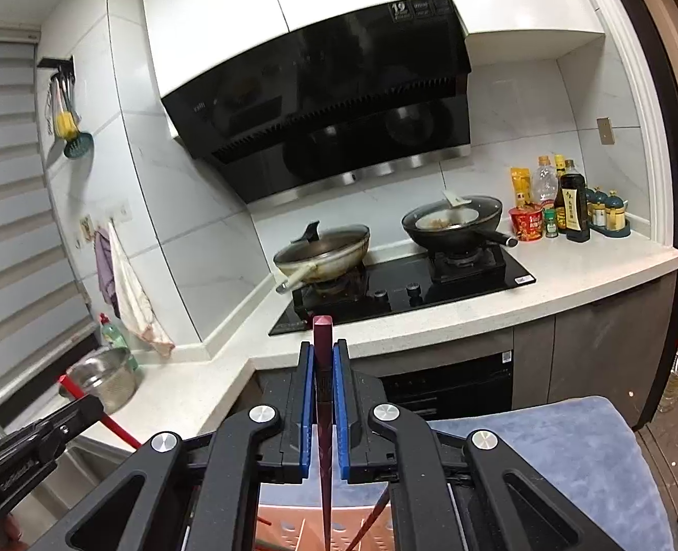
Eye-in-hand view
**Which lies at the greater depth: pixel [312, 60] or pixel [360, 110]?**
pixel [360, 110]

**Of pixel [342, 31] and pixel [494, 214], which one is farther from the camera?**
pixel [494, 214]

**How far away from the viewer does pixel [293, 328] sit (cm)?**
88.8

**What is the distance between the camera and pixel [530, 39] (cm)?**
62.3

